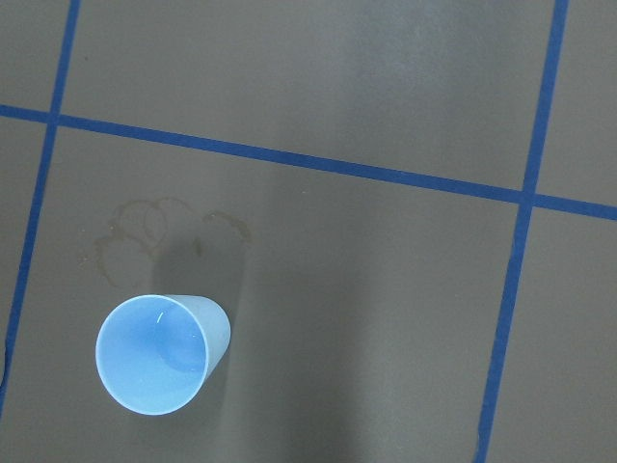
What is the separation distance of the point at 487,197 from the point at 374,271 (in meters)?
0.103

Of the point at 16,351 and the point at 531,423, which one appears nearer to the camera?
the point at 531,423

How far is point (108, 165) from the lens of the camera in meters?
0.379

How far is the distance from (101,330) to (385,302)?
0.204 metres

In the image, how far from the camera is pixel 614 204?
33.1 cm

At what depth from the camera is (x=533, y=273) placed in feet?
1.105

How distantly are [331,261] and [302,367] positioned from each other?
3.47 inches

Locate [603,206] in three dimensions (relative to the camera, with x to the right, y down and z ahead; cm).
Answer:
(22.0, -1.7, 33.2)

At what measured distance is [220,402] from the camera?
364mm

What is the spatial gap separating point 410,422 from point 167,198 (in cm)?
26.6

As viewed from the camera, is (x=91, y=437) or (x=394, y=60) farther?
(x=91, y=437)

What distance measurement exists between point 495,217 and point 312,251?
5.62 inches

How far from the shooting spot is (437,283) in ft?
1.131

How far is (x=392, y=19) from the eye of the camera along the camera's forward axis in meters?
0.352

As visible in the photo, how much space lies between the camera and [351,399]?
13.82 inches

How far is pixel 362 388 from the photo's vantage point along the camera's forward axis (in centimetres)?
35.0

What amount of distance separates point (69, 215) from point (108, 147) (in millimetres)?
68

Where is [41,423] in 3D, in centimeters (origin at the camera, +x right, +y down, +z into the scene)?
(-23.0, 16.7, 38.2)

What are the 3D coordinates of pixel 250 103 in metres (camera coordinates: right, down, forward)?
(-0.048, -0.103, 0.365)

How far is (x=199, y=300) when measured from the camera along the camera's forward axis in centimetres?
32.8

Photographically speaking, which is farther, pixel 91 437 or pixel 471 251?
pixel 91 437
